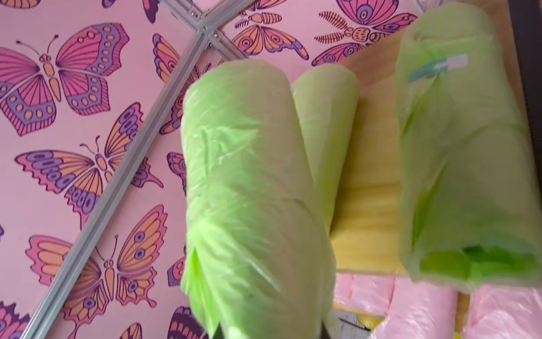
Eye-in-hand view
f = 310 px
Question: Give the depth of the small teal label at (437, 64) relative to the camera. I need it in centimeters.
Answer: Around 16.1 centimetres

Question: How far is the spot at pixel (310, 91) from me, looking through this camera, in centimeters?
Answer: Around 24.3 centimetres

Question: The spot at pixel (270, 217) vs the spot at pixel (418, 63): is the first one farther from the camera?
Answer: No

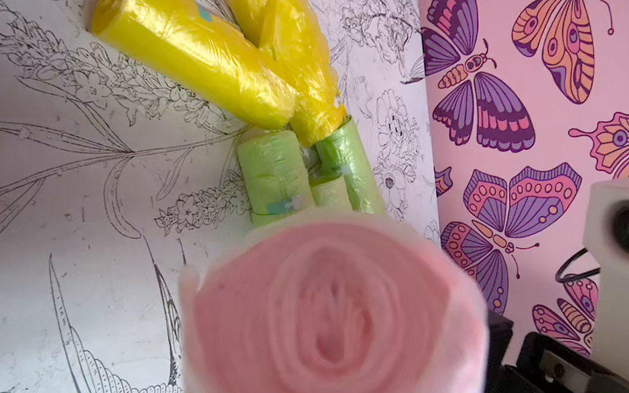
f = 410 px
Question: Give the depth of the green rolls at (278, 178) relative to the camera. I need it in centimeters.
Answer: Around 31.8 centimetres

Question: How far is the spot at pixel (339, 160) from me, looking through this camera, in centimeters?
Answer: Around 39.8 centimetres

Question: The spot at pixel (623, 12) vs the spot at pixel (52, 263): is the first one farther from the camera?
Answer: Yes

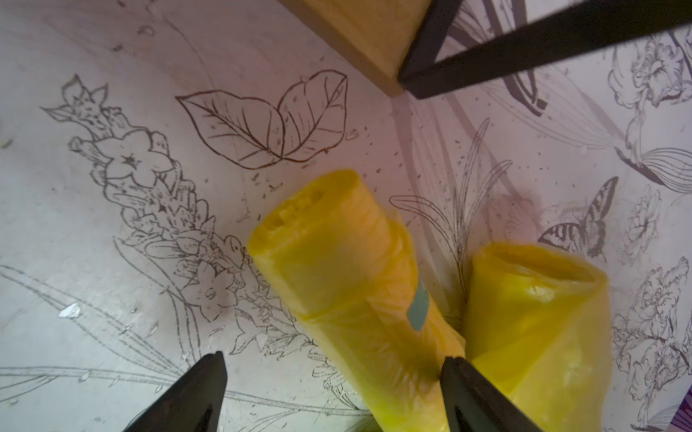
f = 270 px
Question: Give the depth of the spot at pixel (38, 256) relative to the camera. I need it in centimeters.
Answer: Around 8.4 centimetres

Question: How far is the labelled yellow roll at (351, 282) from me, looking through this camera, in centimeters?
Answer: Around 8.1 centimetres

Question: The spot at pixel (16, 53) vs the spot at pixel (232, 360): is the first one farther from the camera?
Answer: No

